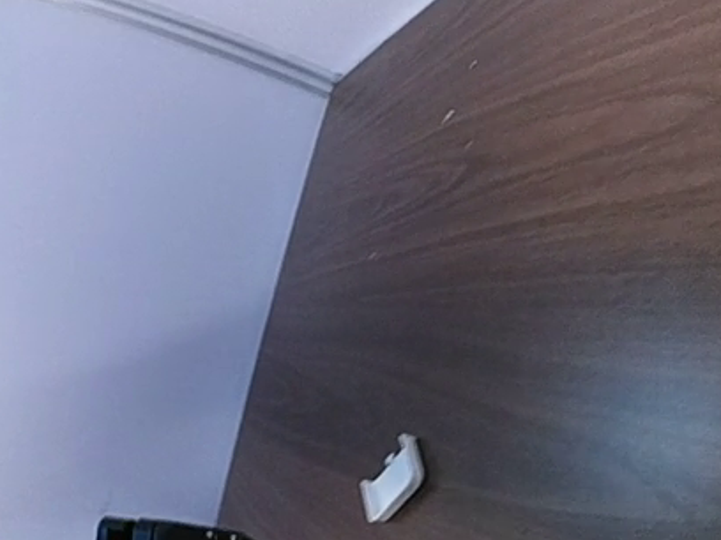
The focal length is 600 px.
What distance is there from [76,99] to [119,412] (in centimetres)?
42.9

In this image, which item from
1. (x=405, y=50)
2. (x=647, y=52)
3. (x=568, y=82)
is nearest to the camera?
(x=647, y=52)

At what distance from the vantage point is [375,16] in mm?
709

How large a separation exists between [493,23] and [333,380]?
0.338 meters

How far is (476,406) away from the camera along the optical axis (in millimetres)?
335

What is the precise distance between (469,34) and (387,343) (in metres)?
0.276

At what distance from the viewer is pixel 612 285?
0.889 feet

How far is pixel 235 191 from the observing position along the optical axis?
0.820 m

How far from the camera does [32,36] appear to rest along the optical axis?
0.718 m

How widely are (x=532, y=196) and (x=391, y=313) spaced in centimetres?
16.2

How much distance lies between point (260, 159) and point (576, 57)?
0.568 meters

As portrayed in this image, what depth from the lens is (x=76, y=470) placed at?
693 millimetres

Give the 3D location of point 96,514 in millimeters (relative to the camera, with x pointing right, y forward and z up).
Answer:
(-351, 696, -321)

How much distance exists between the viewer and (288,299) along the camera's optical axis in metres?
0.708

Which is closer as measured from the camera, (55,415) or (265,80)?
(55,415)

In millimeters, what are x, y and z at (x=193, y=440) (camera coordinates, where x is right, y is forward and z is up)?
(-224, 760, -227)

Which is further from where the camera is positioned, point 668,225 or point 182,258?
point 182,258

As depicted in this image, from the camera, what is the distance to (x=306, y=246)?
71.0cm

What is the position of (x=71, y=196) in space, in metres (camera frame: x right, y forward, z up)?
(-0.380, 0.727, 0.102)

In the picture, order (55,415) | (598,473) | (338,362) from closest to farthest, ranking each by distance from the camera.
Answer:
1. (598,473)
2. (338,362)
3. (55,415)

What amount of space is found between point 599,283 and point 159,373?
2.039 feet

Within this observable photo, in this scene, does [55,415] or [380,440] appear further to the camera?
[55,415]

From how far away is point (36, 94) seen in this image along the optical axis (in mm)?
716
